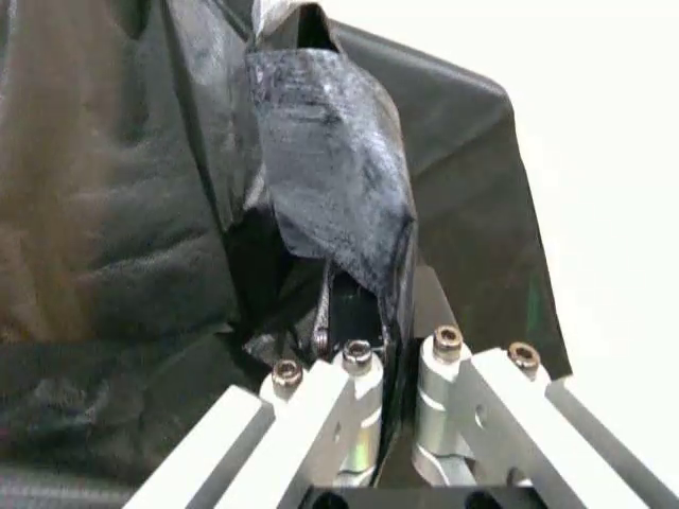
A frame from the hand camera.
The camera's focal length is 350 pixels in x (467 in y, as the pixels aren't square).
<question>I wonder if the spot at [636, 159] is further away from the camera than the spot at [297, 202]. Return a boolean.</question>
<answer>true</answer>
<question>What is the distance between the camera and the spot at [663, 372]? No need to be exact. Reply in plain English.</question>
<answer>From the viewpoint of this photo, the spot at [663, 372] is 254 millimetres away.</answer>
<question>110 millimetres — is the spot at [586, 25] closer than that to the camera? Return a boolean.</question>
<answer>false</answer>
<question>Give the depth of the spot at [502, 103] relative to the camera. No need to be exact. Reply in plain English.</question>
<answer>The estimated depth of the spot at [502, 103] from the camera is 189 millimetres.</answer>
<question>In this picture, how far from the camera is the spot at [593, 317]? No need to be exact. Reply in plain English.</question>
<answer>From the lens, the spot at [593, 317] is about 245 millimetres away.</answer>
